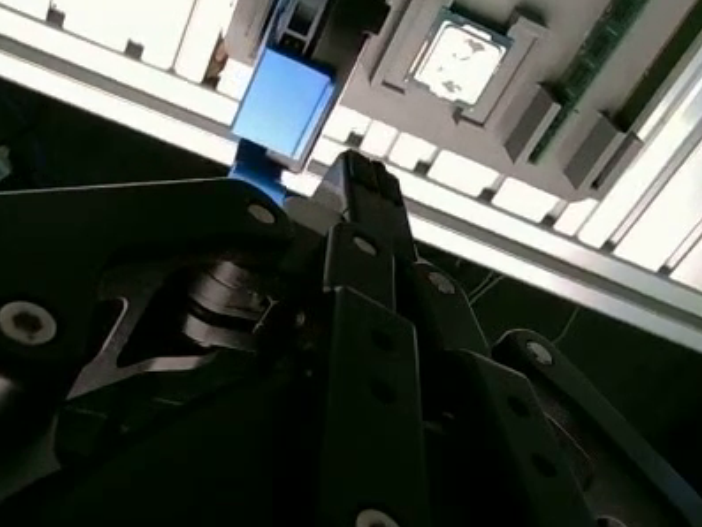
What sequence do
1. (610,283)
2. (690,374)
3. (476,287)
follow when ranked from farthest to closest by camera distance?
1. (690,374)
2. (476,287)
3. (610,283)

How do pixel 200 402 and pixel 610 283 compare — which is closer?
pixel 200 402

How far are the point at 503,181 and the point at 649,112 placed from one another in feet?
0.258

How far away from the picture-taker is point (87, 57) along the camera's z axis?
33.6 cm

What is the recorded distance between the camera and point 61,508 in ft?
0.198

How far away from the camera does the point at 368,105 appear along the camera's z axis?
347 millimetres

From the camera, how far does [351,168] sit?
161 millimetres

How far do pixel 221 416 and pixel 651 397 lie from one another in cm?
174.3

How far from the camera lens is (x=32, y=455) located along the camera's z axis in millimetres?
73

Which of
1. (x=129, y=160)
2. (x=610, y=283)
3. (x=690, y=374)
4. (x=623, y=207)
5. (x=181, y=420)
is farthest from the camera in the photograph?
(x=690, y=374)

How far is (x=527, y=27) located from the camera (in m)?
0.318

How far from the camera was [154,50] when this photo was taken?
1.098 ft

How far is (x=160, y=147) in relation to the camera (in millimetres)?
1250

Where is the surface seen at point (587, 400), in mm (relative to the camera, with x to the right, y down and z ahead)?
(39, 22, 118)

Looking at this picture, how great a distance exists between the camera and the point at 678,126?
36.9 cm

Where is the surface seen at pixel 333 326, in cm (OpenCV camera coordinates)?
(-0.2, 0.8, 9.2)

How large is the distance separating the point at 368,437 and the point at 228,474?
0.016 m

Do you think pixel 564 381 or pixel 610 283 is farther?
pixel 610 283

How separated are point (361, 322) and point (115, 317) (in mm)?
35

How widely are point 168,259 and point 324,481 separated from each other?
0.044 meters

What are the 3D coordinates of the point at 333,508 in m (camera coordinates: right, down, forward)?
(-0.002, 0.023, 0.066)

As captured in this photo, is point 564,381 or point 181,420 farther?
point 564,381
